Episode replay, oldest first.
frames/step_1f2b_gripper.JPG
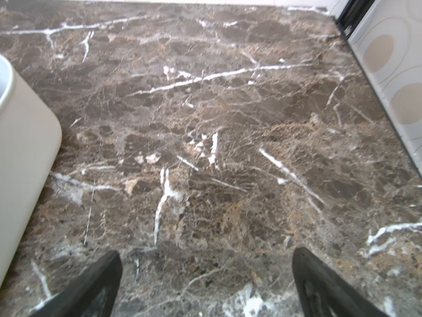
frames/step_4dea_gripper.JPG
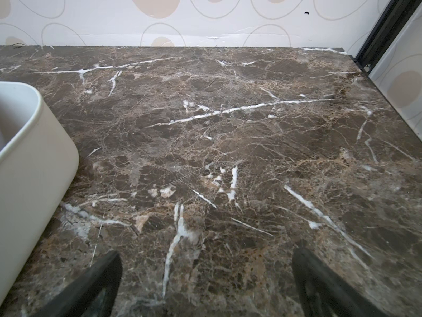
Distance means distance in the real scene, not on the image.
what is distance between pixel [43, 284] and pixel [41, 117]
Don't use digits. Five inches
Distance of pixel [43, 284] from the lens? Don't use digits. Six inches
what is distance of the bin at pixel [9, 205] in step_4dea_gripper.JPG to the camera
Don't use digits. Five inches
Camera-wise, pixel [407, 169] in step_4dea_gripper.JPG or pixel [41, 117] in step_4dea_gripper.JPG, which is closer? Pixel [41, 117] in step_4dea_gripper.JPG
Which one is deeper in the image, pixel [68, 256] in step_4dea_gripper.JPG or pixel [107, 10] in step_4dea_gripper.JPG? Pixel [107, 10] in step_4dea_gripper.JPG
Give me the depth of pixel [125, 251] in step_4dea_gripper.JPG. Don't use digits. Six inches
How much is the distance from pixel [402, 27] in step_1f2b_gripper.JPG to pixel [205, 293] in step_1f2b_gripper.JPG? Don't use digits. Eighteen inches
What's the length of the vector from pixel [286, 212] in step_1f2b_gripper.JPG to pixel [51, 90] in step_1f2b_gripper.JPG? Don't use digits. Thirteen inches
